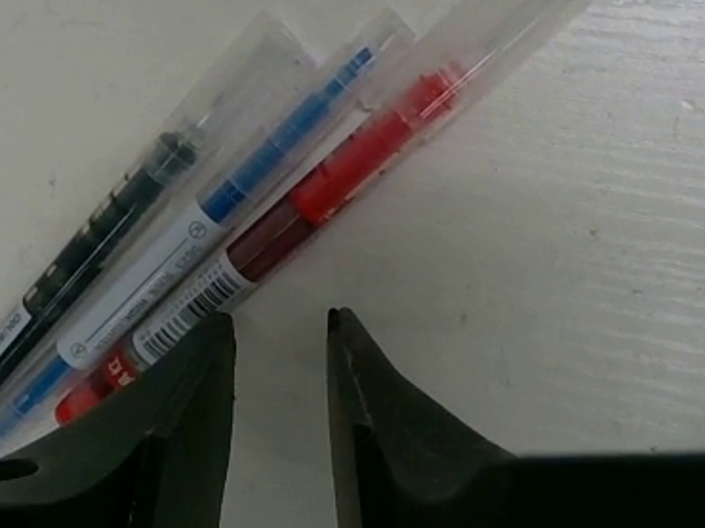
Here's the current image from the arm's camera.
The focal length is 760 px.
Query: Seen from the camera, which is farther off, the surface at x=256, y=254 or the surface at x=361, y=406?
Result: the surface at x=256, y=254
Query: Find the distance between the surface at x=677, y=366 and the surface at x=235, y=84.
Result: about 3.9 in
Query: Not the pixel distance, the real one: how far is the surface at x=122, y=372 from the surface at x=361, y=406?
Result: about 3.3 in
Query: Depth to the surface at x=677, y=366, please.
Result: about 5.5 in
